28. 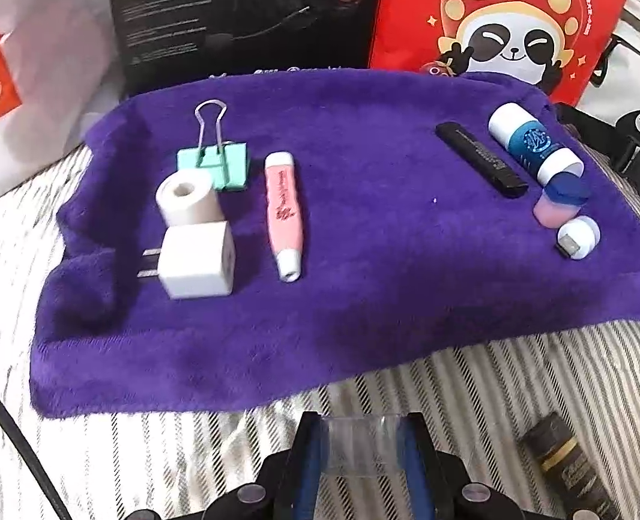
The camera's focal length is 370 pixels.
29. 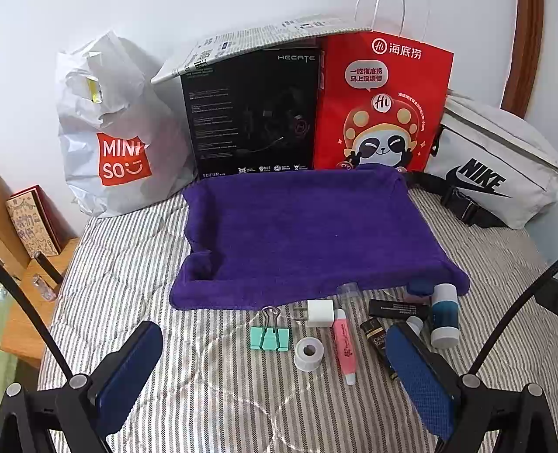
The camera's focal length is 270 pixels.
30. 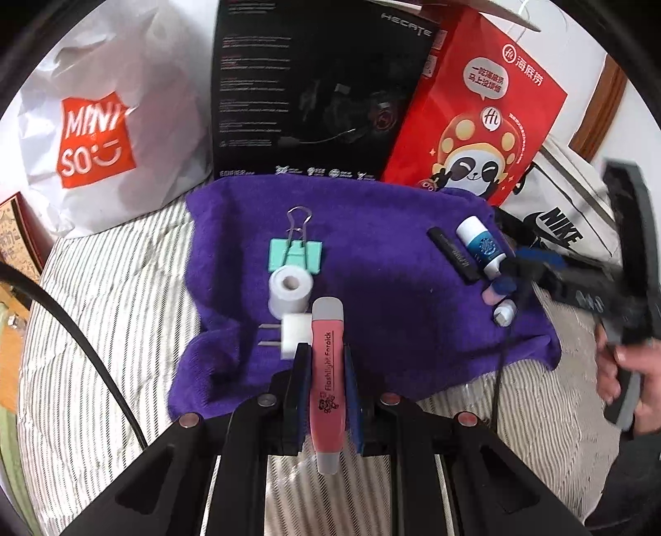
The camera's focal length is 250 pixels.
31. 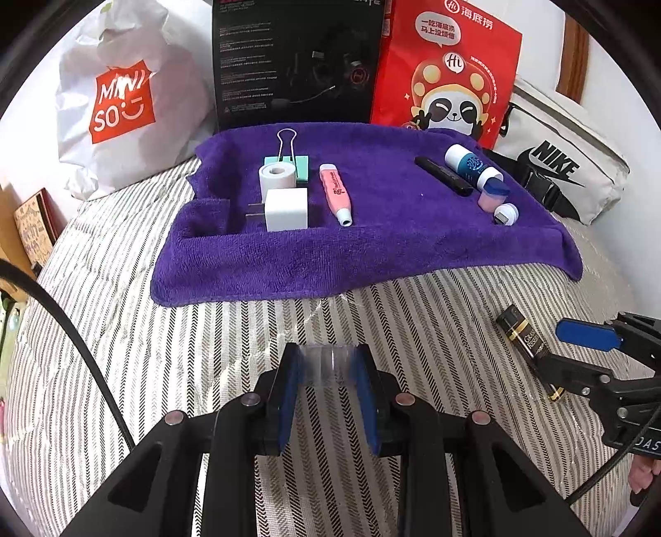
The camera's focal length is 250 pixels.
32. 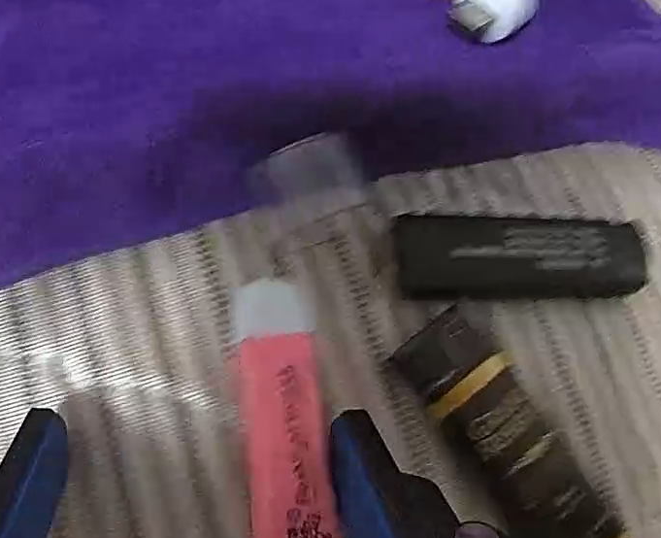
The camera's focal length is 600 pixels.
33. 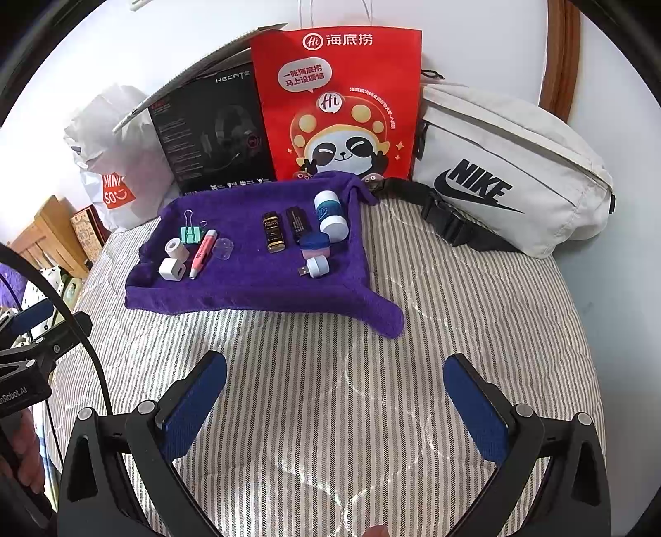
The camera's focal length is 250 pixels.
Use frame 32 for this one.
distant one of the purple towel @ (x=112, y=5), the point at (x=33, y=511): The purple towel @ (x=112, y=5).
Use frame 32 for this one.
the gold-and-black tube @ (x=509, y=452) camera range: 12 cm.
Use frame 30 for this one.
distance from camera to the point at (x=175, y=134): 17 cm.
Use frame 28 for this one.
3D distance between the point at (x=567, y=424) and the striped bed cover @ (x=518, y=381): 3 cm.
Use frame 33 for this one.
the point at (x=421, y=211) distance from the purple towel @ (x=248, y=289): 28 cm.
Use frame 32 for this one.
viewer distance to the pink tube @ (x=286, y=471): 11 cm.
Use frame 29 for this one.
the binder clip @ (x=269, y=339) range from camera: 27 cm.
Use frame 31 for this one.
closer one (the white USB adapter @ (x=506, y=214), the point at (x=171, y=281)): The point at (x=171, y=281).
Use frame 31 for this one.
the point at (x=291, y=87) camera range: 24 cm.
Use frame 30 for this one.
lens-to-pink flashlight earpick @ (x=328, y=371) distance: 11 cm.
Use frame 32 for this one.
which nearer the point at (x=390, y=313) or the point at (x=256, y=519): The point at (x=256, y=519).
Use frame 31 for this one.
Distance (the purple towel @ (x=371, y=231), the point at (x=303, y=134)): 20 cm.
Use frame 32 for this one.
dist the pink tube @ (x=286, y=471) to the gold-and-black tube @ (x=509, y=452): 5 cm.
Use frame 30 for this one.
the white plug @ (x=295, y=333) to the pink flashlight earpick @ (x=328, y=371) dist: 5 cm.
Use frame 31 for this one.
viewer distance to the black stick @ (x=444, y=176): 24 cm.
